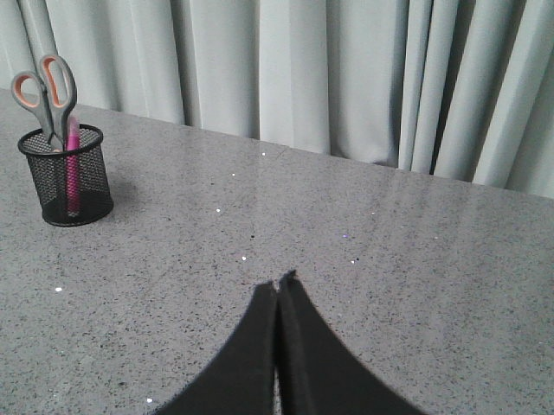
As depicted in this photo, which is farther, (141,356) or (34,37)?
(34,37)

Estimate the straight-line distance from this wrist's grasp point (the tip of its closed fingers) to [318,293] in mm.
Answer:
317

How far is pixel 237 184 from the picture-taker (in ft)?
2.01

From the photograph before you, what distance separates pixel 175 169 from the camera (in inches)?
25.32

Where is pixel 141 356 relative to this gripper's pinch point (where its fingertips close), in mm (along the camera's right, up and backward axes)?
(-115, -99, -234)

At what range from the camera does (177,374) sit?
13.34 inches

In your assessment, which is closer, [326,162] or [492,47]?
[492,47]

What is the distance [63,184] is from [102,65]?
1.354ft

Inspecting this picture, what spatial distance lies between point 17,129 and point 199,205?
0.41 metres

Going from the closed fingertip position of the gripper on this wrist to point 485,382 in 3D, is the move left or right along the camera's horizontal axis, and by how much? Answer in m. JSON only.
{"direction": "right", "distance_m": 0.164}

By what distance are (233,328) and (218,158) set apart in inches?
13.94

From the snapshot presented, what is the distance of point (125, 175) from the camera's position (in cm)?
62.1

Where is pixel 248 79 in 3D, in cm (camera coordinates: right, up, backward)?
(-5.5, 20.7, -73.9)

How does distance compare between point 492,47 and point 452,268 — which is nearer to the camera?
point 452,268

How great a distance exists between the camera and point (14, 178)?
59.7 cm

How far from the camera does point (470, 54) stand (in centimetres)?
59.8

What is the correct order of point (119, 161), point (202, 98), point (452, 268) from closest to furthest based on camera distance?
point (452, 268), point (119, 161), point (202, 98)

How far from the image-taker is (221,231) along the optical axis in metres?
0.51

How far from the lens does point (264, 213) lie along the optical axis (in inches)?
21.56

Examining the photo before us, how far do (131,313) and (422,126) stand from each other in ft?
1.62

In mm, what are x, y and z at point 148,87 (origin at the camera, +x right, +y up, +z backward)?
(-242, 204, -782)

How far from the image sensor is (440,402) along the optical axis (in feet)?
1.07

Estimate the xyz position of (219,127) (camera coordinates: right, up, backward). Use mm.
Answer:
(-112, 130, -776)

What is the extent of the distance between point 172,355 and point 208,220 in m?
0.20

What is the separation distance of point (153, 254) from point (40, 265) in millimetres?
112

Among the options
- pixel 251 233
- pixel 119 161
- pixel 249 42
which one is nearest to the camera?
pixel 251 233

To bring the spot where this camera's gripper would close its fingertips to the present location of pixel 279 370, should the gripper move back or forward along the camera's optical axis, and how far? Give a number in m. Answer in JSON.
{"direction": "back", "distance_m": 0.026}
